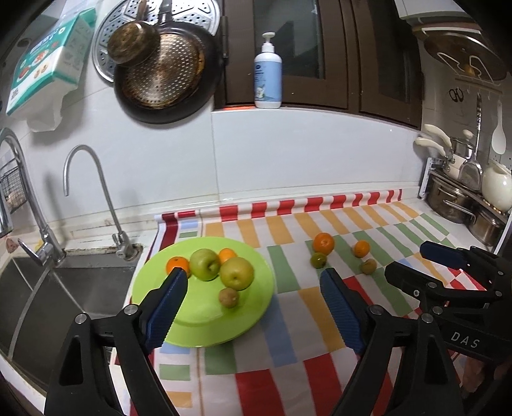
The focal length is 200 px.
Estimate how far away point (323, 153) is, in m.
0.442
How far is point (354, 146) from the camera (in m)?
0.444
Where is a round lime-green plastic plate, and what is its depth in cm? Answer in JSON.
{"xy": [203, 322], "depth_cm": 22.7}
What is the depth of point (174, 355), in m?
0.185
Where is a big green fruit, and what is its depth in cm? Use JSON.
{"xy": [205, 263], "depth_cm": 27.8}
